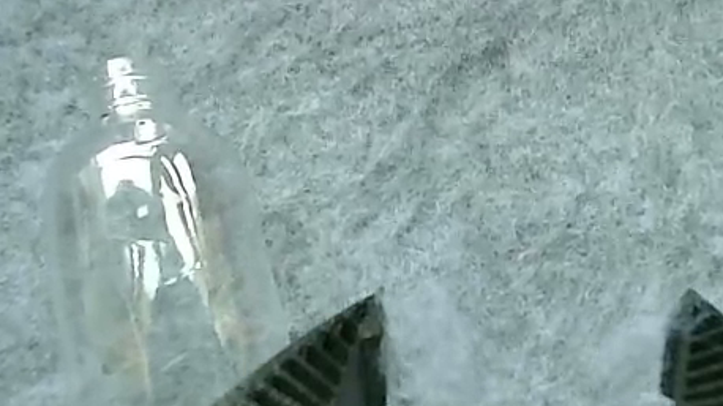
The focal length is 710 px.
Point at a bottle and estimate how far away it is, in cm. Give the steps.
Location: (168, 310)
Opposite edges: (54, 291), (269, 266)
Size in pixels = √((269 - 54)² + (291 - 266)²) = 216 px
Physical size ≈ 5.1 cm
Depth = focal length · physical size / size in pixels = 710 · 5.1 / 216 = 16.8 cm
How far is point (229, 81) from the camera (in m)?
0.186
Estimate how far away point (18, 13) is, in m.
0.199
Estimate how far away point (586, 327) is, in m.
0.156
